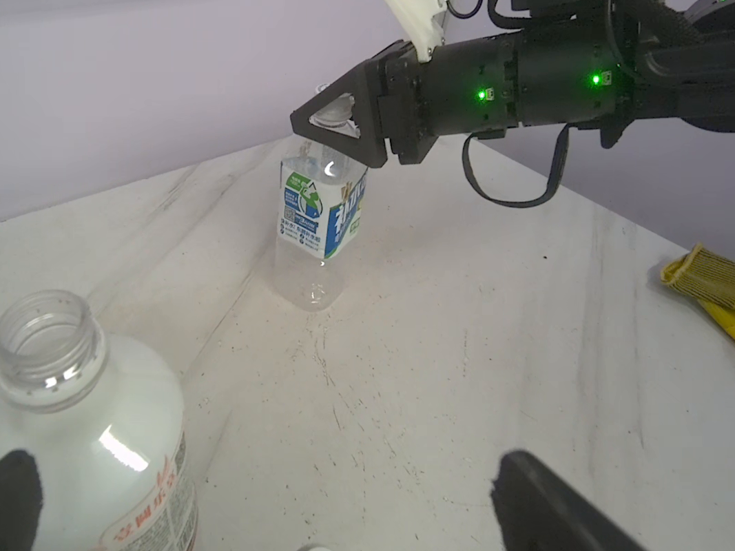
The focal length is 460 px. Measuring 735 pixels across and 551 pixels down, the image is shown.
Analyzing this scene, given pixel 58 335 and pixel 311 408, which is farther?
pixel 311 408

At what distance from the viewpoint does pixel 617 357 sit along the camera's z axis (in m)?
0.494

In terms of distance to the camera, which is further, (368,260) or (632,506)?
(368,260)

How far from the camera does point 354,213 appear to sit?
0.409m

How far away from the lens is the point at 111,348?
15.7cm

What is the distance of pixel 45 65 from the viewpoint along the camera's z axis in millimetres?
423

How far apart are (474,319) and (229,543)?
29.2 centimetres

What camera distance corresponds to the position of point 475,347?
46.7 centimetres

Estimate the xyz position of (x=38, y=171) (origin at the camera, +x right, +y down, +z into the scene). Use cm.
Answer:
(-38.8, -11.3, 47.7)

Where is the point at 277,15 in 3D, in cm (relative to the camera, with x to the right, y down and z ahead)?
(-12.3, -33.4, 59.2)

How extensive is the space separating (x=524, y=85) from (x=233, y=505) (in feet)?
1.025

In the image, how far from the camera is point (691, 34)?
24.6 cm

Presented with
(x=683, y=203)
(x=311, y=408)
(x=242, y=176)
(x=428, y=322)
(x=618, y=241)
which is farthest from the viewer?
(x=683, y=203)

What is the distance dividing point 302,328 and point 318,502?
145mm

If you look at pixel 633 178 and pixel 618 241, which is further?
pixel 633 178

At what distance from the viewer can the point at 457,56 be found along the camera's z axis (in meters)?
0.301

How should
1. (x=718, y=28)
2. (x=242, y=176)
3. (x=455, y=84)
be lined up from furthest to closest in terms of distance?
(x=242, y=176) > (x=455, y=84) > (x=718, y=28)

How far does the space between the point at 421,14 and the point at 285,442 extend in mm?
299

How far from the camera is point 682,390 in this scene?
48.0 centimetres

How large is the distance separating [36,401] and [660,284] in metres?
0.615

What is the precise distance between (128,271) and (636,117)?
426 mm

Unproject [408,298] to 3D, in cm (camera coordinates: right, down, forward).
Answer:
(3.6, 1.9, 49.4)

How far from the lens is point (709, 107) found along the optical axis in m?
0.251
